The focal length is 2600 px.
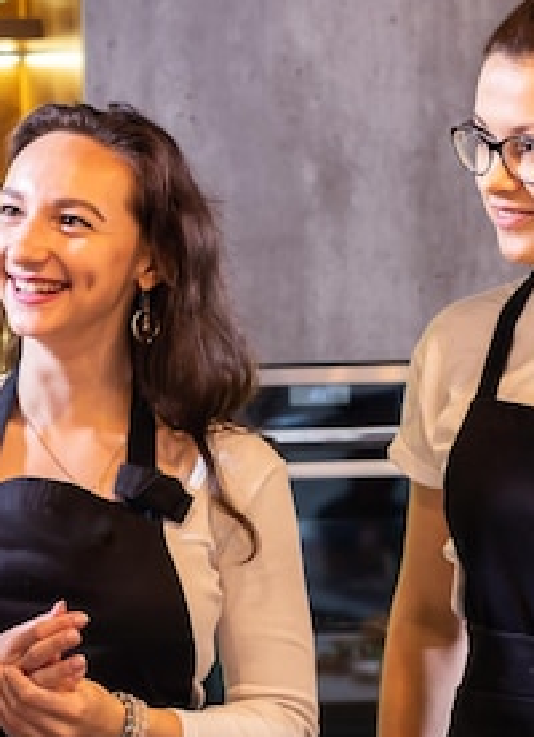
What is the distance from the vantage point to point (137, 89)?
4.07m

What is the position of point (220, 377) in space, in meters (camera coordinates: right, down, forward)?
(-0.05, 0.01, 2.69)

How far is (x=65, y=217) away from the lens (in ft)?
8.66

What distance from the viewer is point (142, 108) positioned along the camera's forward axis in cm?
408

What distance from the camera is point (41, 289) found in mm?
2594

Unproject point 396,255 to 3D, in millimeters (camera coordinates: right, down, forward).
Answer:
(205, -180, 4129)

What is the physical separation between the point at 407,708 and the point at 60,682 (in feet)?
1.36

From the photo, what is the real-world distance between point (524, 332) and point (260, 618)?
1.33 ft

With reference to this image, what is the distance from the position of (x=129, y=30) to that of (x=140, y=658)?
1699mm

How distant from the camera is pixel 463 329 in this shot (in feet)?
8.96

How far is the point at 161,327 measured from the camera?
272cm

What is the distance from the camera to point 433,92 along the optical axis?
13.5 feet

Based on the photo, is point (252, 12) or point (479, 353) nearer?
point (479, 353)

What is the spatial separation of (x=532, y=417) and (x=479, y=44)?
1631 mm

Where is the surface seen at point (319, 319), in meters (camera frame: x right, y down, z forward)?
(0.08, -0.08, 4.11)

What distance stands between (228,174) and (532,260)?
1588 millimetres

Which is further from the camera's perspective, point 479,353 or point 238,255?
point 238,255

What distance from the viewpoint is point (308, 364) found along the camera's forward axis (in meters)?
4.11

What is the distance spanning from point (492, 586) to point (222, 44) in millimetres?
1655

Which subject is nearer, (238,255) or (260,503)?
(260,503)

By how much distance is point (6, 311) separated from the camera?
8.72 ft
